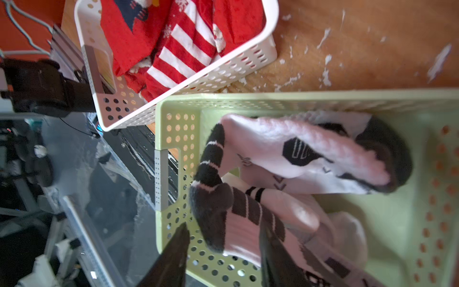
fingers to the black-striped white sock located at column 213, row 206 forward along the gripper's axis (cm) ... 1.6
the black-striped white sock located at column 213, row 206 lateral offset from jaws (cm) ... left: 0.8
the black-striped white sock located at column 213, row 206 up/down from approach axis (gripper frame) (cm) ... up: 0.2
